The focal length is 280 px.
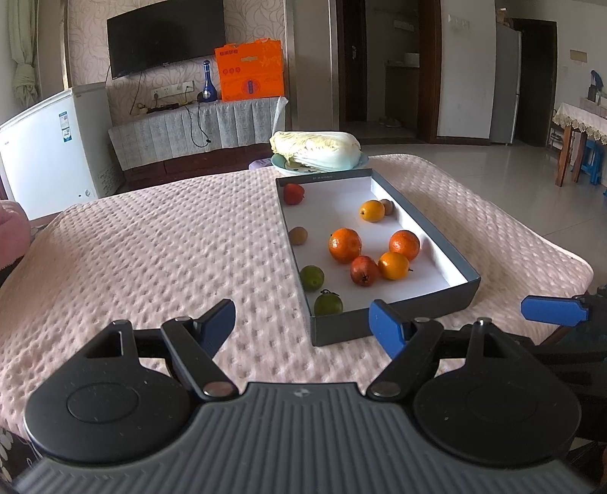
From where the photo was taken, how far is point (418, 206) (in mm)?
452

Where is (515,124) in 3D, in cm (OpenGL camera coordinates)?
(258.8, 139.5, -253.0)

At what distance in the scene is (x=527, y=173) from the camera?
2.006 meters

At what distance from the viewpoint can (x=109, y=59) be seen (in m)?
1.440

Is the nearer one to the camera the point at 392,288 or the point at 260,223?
the point at 392,288

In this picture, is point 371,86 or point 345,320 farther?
point 371,86

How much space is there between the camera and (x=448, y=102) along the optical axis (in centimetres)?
225.7

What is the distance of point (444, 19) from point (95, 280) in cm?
296.7

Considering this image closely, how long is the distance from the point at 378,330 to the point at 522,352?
0.069 metres

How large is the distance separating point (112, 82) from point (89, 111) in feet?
1.565

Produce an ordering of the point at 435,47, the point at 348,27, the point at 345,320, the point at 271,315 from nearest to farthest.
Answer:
the point at 345,320 → the point at 271,315 → the point at 435,47 → the point at 348,27

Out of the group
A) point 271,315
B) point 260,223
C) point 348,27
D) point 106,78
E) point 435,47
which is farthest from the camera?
point 348,27

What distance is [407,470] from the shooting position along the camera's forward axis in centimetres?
3.5

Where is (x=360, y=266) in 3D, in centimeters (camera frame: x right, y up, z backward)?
(6.0, -2.8, -28.9)

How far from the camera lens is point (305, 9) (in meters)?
1.635

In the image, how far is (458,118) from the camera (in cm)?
236.6

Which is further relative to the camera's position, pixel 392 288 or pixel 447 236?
pixel 447 236

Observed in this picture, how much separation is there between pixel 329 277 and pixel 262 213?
187 millimetres

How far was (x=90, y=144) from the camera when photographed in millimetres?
1377

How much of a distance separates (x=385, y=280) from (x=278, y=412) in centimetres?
27.0

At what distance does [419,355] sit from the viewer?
74mm

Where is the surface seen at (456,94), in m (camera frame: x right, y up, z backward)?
(1.504, 1.410, -2.213)

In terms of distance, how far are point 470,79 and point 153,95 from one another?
289.1 centimetres
